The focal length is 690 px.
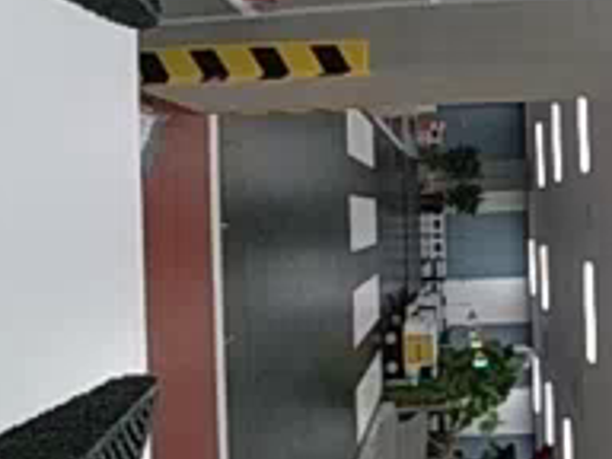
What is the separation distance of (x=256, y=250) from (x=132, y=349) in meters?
3.190

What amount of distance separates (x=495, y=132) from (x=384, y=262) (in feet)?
10.285

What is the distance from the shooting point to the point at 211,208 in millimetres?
3114

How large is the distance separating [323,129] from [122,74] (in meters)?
5.096

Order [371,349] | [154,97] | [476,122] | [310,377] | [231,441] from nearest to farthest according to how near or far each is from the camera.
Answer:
[154,97] → [231,441] → [310,377] → [371,349] → [476,122]

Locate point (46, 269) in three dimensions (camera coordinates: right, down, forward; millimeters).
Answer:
(-171, 26, 505)

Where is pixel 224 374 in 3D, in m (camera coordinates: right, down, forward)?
(-0.343, 0.645, 3.227)

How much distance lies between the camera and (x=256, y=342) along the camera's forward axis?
3751 mm

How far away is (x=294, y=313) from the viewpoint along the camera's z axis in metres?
4.531

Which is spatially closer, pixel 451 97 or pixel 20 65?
pixel 20 65

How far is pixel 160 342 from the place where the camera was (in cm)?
259.8

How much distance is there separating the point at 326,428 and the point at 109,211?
16.603 feet

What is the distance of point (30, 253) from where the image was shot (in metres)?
0.492

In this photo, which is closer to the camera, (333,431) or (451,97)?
(451,97)

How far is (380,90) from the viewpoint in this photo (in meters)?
2.442

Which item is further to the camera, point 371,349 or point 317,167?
point 371,349

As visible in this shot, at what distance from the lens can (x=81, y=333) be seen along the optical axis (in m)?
0.540

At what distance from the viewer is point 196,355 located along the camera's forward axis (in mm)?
2907

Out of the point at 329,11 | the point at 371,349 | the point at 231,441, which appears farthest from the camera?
the point at 371,349

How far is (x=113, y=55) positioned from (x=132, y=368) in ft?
0.831

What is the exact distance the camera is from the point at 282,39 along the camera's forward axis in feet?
6.945

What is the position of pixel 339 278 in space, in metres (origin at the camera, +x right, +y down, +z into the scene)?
(0.320, 0.434, 6.195)

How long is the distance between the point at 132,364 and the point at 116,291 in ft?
0.215
